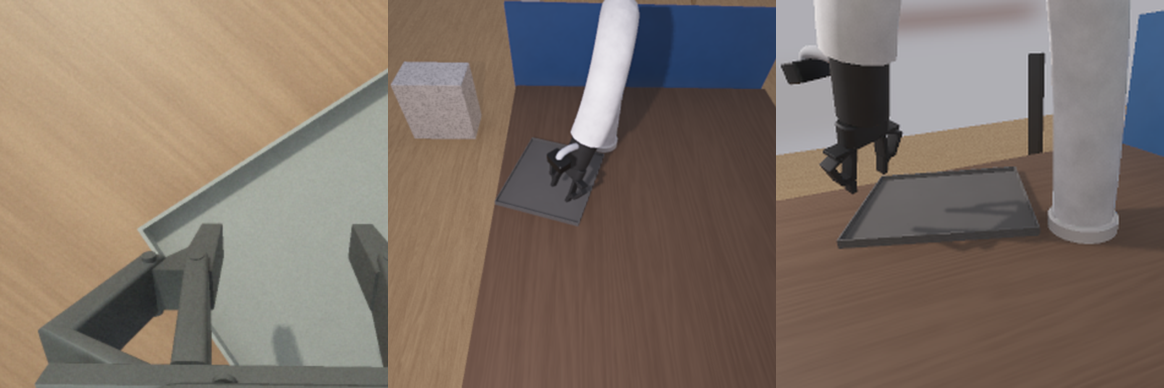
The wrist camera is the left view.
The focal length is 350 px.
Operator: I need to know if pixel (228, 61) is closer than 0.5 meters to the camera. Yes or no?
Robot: yes
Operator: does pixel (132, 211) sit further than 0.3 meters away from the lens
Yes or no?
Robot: no
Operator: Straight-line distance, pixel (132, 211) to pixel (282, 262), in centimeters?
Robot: about 9.2 centimeters
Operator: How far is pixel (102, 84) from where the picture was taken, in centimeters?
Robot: about 21.1 centimeters
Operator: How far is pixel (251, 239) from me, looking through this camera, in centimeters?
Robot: about 20.4 centimeters
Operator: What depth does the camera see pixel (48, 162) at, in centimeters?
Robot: about 21.5 centimeters
